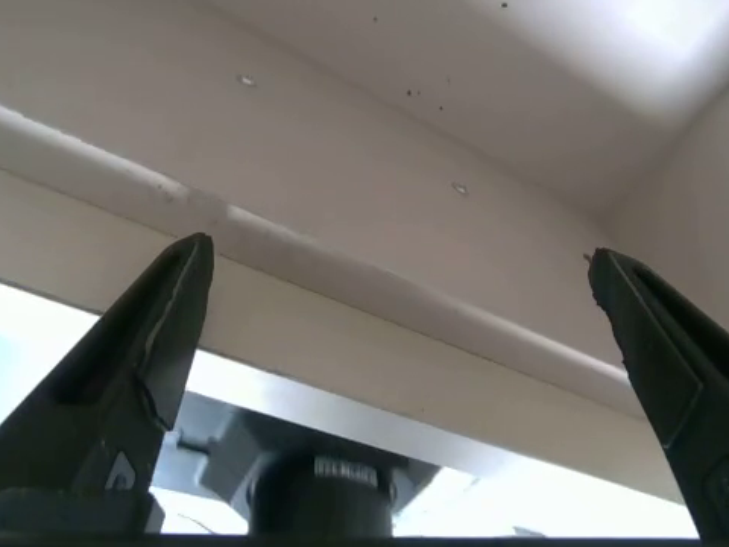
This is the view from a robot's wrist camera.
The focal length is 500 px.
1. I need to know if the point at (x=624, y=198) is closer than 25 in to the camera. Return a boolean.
True
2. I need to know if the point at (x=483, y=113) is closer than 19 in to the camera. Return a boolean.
True
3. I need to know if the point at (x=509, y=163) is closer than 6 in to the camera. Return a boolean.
False
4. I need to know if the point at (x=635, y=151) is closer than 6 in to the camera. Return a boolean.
False
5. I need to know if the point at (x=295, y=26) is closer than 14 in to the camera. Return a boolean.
True
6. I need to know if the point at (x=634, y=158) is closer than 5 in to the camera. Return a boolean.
False
